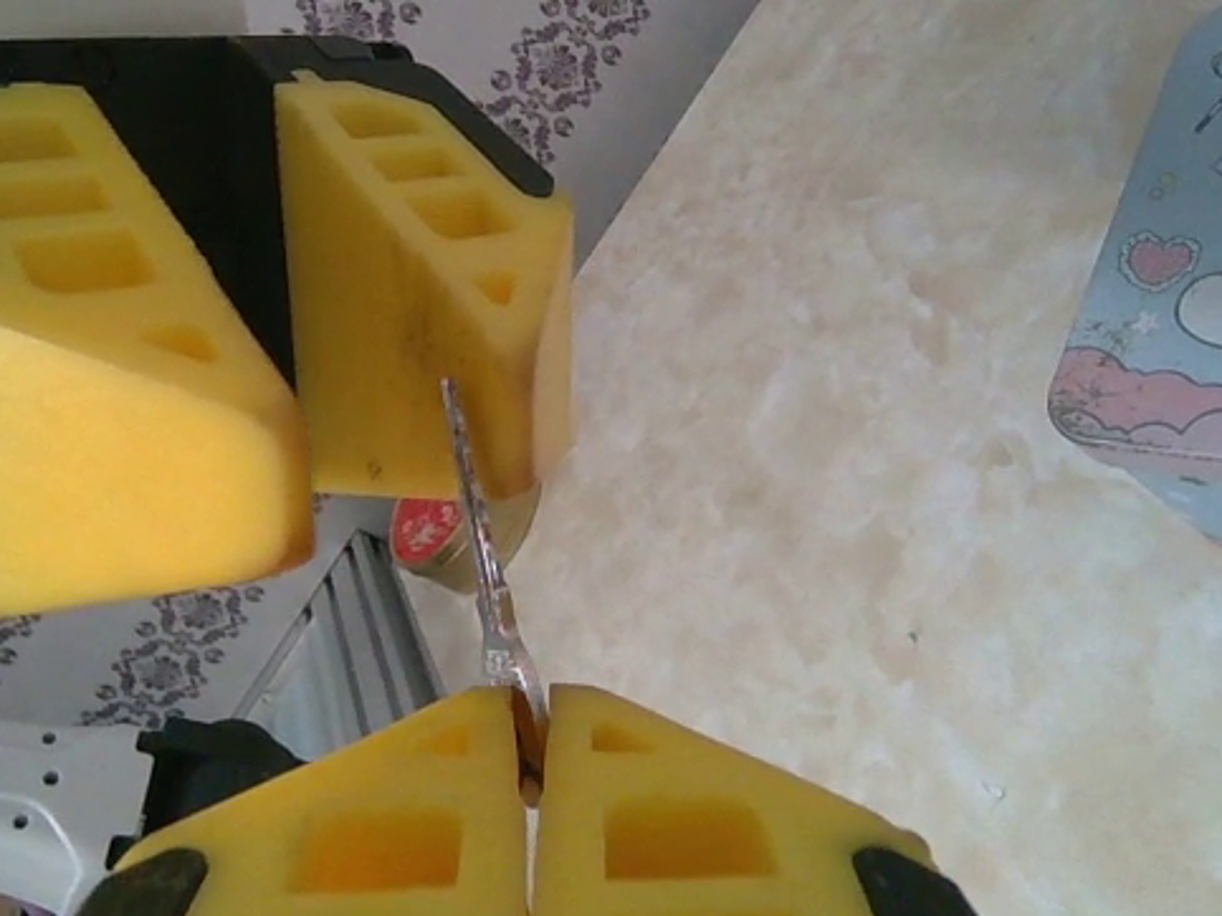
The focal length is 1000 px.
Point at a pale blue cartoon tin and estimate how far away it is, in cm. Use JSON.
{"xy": [1190, 368], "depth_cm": 22.2}
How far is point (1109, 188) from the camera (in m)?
0.355
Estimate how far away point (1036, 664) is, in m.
0.294
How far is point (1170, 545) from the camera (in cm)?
28.0
